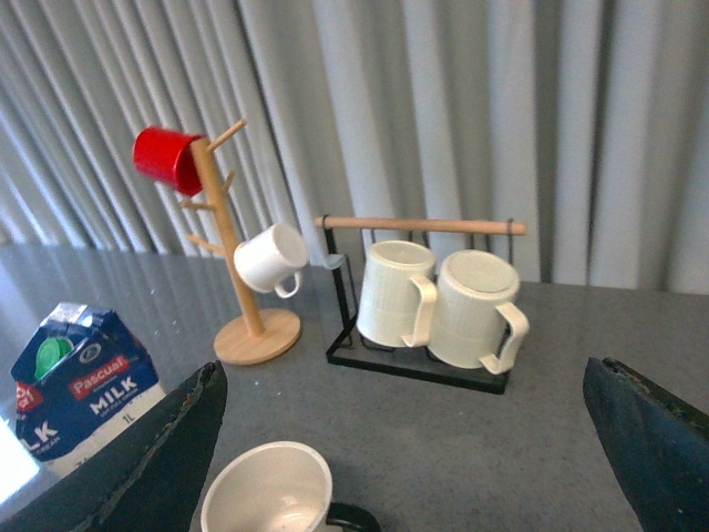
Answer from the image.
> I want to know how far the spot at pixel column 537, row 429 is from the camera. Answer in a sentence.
The depth is 433 millimeters.
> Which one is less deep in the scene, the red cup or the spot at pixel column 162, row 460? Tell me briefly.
the spot at pixel column 162, row 460
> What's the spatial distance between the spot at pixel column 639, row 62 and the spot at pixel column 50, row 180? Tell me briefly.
About 1153 millimeters apart.
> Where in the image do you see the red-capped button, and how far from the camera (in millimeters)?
No red-capped button in view, so I can't say.
